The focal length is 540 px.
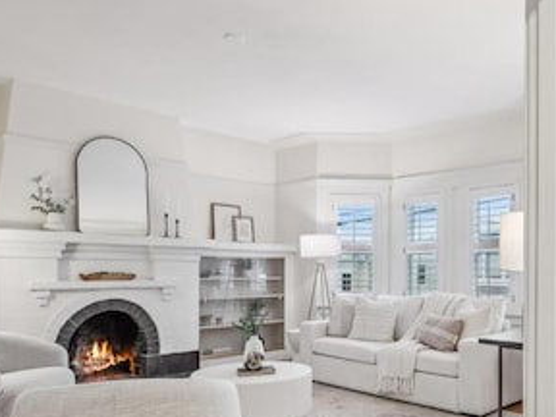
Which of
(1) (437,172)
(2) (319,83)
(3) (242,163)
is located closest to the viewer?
(2) (319,83)

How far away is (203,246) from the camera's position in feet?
19.2

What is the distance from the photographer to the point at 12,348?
3.95m

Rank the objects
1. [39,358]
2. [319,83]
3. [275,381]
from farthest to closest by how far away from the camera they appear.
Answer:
1. [319,83]
2. [39,358]
3. [275,381]

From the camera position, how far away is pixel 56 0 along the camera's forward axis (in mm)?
3740

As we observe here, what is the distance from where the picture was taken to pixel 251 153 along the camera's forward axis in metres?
6.90

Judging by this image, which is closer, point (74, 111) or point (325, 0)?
point (325, 0)

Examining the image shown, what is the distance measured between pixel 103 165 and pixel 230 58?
1.83 meters

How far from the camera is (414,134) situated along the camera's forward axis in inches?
232

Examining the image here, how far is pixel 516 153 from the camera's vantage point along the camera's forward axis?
4.91 metres

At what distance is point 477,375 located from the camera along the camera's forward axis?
3541 mm

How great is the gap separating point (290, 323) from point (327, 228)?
123 cm

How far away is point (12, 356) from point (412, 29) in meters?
3.40

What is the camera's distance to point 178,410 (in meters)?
2.00

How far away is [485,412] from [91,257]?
3.74 meters

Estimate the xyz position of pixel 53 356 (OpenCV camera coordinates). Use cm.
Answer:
(-145, 102, 398)

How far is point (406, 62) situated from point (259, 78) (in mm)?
1255

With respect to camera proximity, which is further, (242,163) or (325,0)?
(242,163)

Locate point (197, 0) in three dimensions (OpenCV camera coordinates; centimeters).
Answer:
(-42, -121, 355)

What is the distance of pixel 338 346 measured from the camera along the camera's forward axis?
15.6 ft

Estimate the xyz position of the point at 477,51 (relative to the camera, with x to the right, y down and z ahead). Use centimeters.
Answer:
(146, -115, 382)

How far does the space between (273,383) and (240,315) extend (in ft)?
10.5

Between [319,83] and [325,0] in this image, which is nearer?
[325,0]
